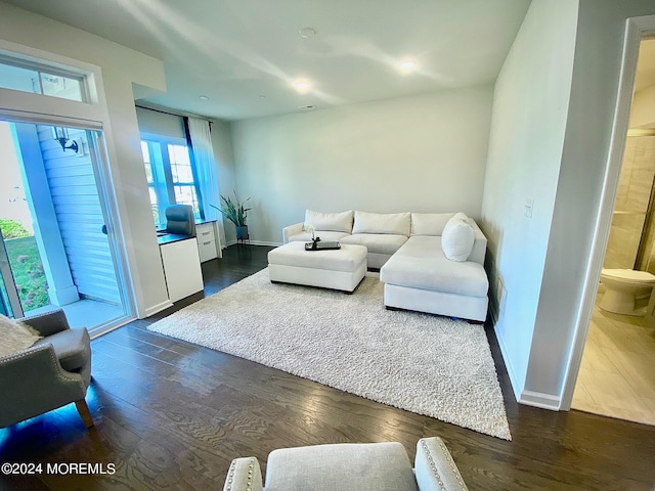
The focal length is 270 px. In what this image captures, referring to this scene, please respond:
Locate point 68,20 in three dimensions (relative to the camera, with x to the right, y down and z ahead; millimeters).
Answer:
(-1999, -1731, 2064)

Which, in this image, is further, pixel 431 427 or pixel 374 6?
pixel 374 6

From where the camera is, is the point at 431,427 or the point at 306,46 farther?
the point at 306,46

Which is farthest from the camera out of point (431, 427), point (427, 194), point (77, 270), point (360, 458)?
point (427, 194)

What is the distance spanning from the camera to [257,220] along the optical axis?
5797 millimetres

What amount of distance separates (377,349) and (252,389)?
3.23ft

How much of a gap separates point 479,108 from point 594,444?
395 centimetres

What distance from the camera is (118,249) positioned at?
8.62 ft

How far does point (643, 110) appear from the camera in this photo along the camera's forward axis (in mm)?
2770

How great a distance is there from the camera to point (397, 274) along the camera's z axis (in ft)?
8.70

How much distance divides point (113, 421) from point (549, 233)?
2.69m

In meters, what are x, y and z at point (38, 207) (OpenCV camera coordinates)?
(-2.97, -0.39, 2.76)

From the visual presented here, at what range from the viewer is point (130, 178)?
2.63 m

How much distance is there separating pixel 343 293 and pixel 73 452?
246cm

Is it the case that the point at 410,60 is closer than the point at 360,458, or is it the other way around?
the point at 360,458

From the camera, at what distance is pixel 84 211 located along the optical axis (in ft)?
9.04

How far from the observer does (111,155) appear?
8.06 ft

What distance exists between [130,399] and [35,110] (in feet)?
7.20

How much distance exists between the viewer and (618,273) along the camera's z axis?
263cm

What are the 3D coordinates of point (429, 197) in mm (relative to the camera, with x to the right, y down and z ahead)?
(1660, -776, 4367)

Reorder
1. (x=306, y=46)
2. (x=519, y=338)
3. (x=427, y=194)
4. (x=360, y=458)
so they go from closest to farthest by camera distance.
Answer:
(x=360, y=458) → (x=519, y=338) → (x=306, y=46) → (x=427, y=194)

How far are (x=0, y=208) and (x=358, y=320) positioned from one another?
10.7ft

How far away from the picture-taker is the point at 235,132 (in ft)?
18.1
